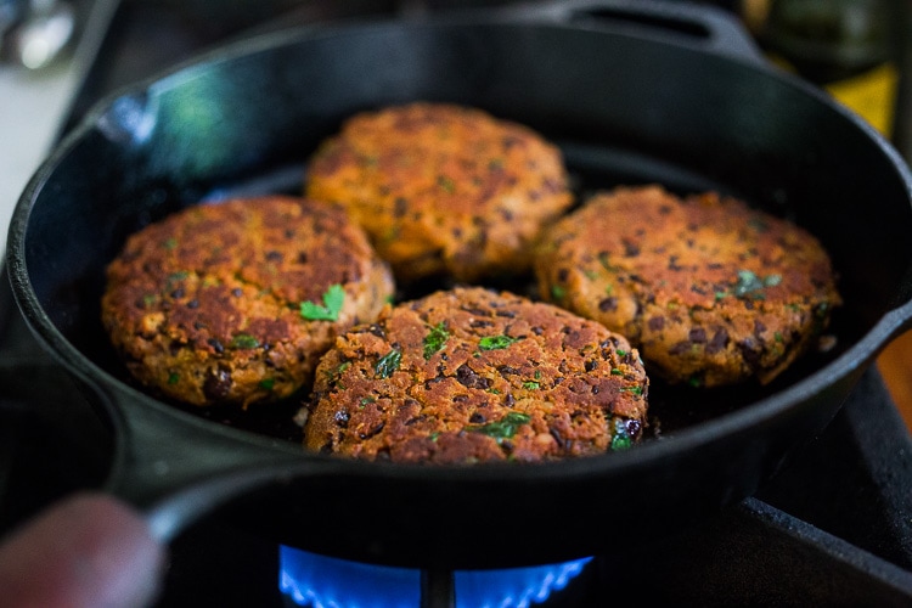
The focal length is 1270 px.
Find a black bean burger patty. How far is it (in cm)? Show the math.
Position in the image: (476, 384)
Opposite edges: (315, 387), (646, 380)
Span in the image = √((646 − 315)² + (387 − 380)²) = 331 px
True span ≈ 9.4 cm
Distance from the camera = focal length × true span / span in the image = 1270 × 9.4 / 331 = 36.1 cm
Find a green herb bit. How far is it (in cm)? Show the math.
Position in the image: (504, 426)
Opposite edges: (467, 429), (530, 418)
Span in the image = √((530 − 467)² + (429 − 418)²) = 64 px
True span ≈ 1.7 cm
Distance from the camera = focal length × true span / span in the image = 1270 × 1.7 / 64 = 33.7 cm
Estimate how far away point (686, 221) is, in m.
0.44
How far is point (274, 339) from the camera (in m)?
0.39
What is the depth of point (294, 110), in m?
0.50
